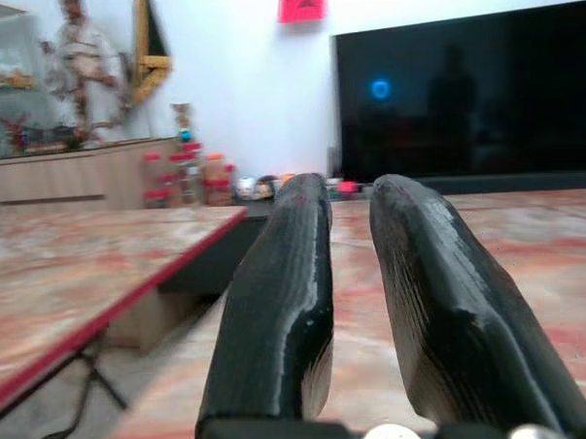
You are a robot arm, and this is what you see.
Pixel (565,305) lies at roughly 14 inches from the camera.
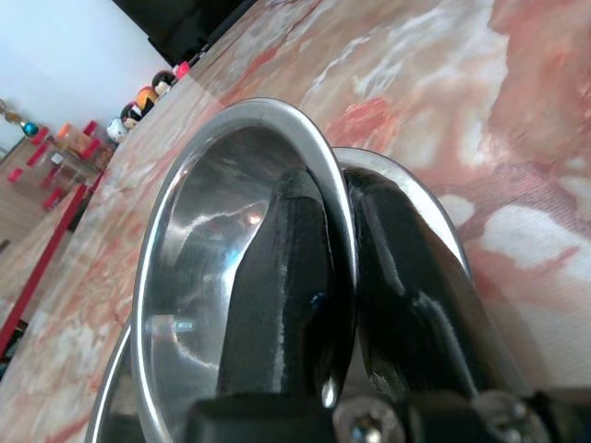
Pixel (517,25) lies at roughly 8 inches from the camera.
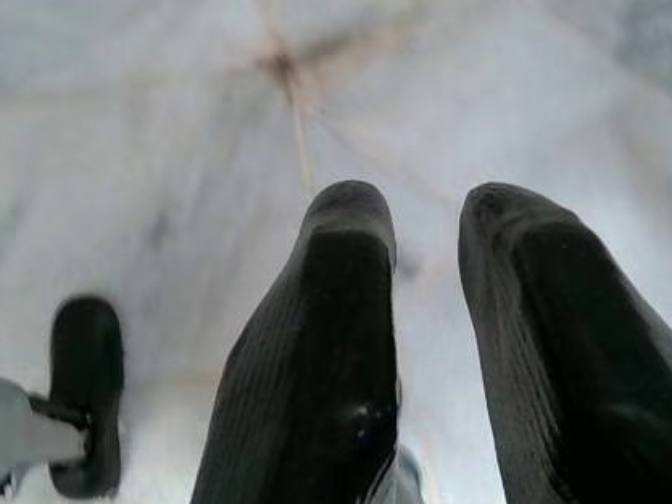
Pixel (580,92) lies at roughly 26 inches from the camera.
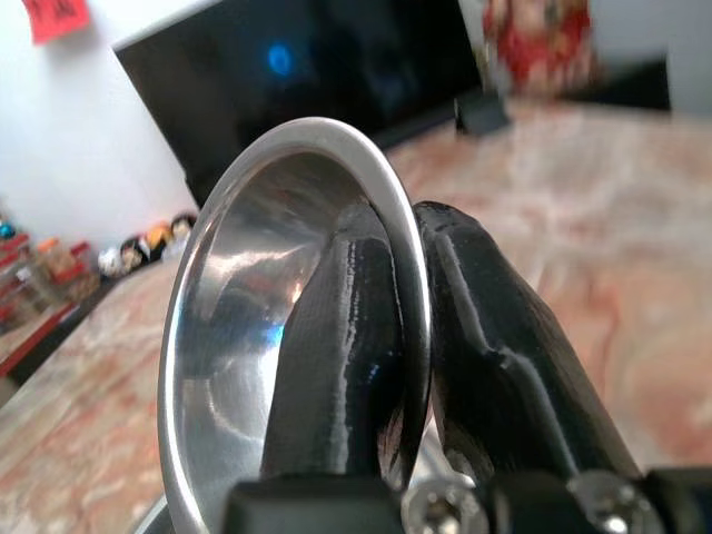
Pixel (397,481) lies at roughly 3 inches from the camera.
